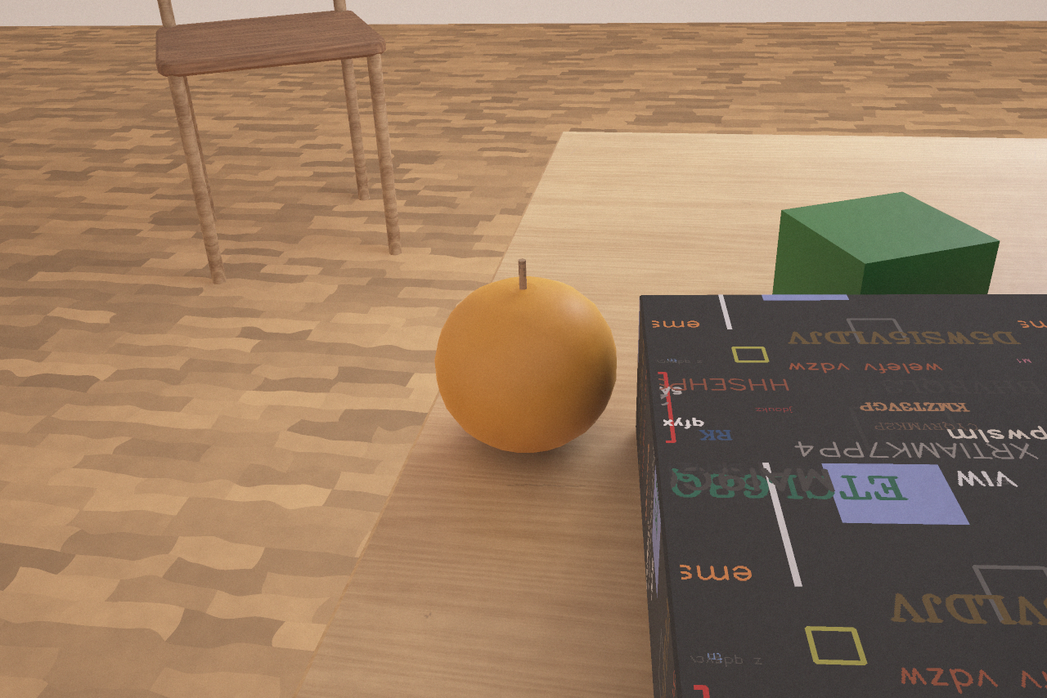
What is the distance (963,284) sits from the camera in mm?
335

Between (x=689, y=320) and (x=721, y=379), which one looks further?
(x=689, y=320)

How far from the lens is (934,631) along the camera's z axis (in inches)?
6.92

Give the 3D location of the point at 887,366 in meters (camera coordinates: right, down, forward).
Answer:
(0.103, 0.005, 0.261)

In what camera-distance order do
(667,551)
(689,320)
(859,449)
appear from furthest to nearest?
(689,320), (859,449), (667,551)

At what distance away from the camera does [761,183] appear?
553 mm

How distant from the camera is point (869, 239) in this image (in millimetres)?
336

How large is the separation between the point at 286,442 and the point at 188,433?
166mm

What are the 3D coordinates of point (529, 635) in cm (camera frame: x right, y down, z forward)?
(0.2, 7.7, 25.0)

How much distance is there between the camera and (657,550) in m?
0.218

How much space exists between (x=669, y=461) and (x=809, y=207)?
181 mm

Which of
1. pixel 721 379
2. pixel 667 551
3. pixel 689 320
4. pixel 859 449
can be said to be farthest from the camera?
pixel 689 320

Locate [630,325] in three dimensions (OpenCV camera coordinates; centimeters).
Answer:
(4.6, -1.0, 40.2)

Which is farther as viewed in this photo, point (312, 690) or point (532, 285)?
point (532, 285)

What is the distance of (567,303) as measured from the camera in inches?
11.86

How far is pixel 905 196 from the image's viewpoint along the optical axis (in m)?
0.372

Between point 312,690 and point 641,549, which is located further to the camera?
point 641,549

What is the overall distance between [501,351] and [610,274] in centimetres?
17.1

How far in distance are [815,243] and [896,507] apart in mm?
159

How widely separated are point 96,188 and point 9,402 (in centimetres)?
113.9

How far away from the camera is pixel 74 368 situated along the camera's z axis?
5.440ft

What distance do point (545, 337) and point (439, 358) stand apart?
0.039 meters

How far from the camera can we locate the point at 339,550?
120.9cm
